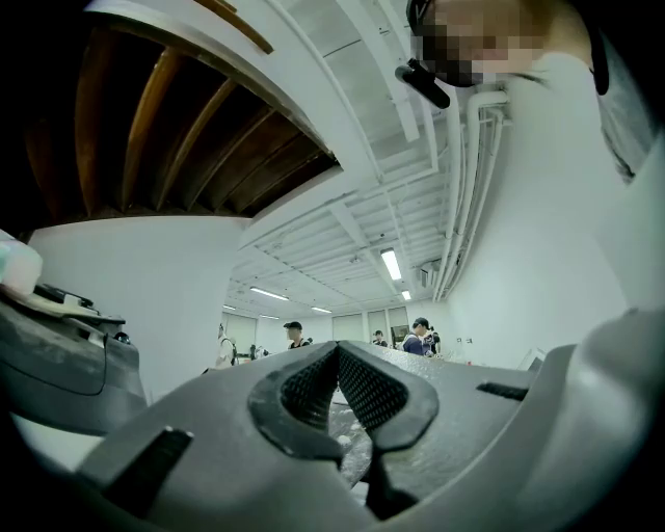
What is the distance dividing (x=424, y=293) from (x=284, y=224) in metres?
4.608

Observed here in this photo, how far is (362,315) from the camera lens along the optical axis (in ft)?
17.250

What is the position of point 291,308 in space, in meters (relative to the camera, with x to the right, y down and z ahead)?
(-1.534, 1.518, 5.351)

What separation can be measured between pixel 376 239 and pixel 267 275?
259.4 centimetres

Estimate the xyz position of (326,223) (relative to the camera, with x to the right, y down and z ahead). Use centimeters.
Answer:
(-11.1, -58.0, 214.8)

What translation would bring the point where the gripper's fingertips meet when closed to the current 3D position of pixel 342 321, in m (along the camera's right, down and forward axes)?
(0.267, 1.990, 5.388)

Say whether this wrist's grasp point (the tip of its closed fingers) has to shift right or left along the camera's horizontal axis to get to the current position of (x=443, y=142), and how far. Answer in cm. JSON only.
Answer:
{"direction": "right", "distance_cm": 97.0}

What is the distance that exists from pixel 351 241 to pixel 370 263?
2.925ft

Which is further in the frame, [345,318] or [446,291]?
[345,318]

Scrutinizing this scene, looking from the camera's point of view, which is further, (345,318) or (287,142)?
(345,318)

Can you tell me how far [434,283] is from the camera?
3786 mm

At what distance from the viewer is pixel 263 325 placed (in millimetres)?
5451

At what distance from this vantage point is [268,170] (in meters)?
1.165

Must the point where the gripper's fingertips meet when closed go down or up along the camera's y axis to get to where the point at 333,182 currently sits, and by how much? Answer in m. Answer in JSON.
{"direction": "up", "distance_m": 0.785}

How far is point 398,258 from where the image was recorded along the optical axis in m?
2.838

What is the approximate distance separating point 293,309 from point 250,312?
5.206 ft

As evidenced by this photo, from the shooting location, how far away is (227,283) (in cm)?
154.2

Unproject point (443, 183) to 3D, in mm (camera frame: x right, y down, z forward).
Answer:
(1246, -946, 1477)

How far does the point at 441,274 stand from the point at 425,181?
2.184 meters

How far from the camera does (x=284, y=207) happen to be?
4.973 feet

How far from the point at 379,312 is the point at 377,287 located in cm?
114.4

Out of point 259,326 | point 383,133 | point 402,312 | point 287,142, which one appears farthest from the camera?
point 259,326

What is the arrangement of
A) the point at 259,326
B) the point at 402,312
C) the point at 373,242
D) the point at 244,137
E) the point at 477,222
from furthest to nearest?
1. the point at 259,326
2. the point at 402,312
3. the point at 373,242
4. the point at 477,222
5. the point at 244,137

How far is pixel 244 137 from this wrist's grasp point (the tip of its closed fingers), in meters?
1.102

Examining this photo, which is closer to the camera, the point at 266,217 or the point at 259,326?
the point at 266,217

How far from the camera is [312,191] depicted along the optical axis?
136.5 centimetres

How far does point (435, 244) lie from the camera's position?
2604mm
